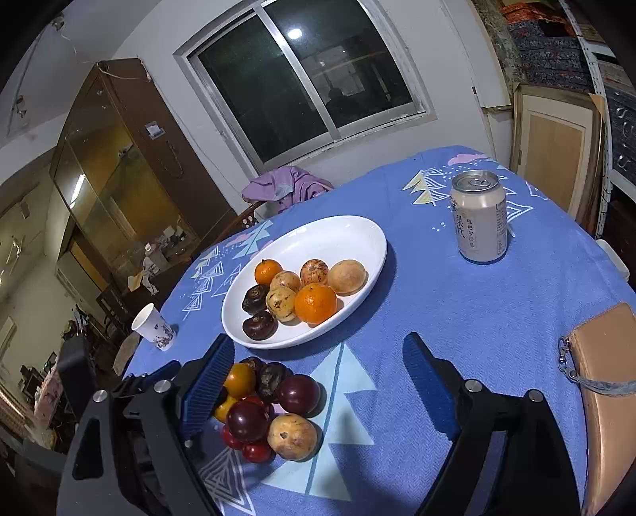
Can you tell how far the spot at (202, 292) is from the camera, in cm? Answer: about 52.8 centimetres
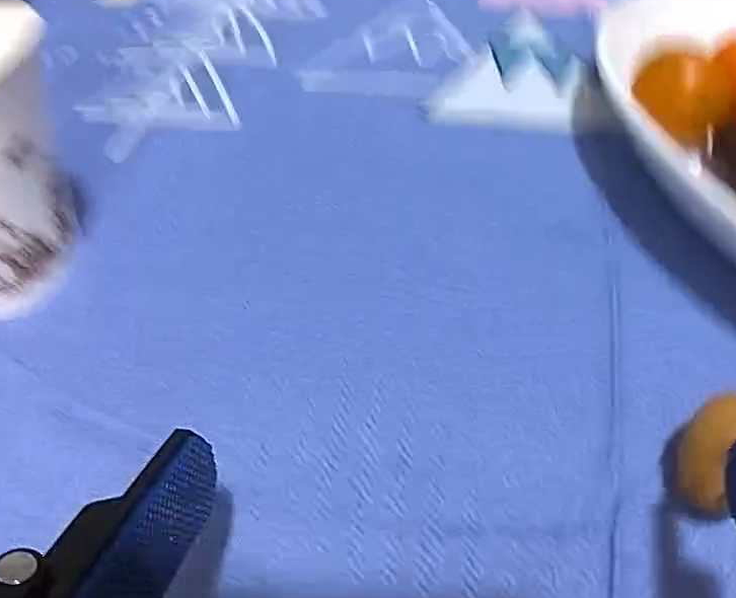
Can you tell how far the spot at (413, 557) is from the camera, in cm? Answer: about 13.2 centimetres
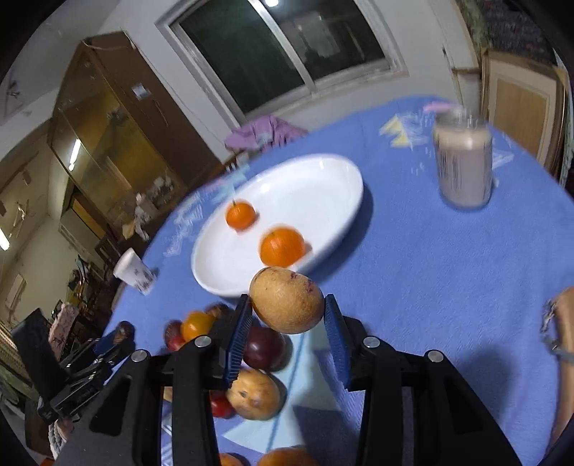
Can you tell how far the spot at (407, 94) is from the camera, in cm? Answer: about 90.9 centimetres
